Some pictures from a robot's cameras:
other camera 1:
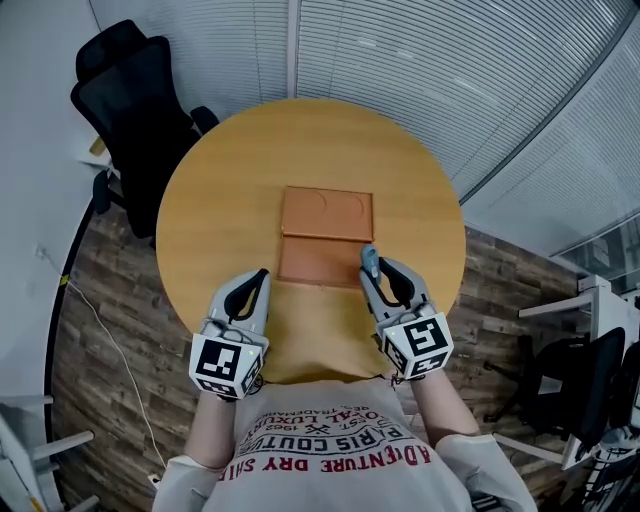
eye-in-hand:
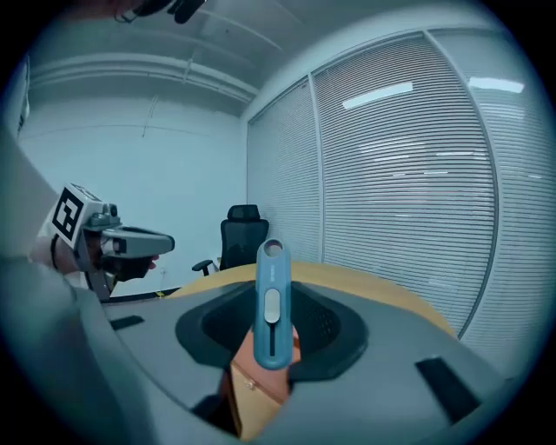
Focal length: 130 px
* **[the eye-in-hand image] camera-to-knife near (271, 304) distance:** 9.6 cm
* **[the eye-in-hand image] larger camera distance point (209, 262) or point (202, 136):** point (202, 136)
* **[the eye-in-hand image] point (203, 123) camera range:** 142.4 cm
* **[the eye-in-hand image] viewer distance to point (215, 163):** 158.3 cm
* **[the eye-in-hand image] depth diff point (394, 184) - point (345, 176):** -21.4 cm
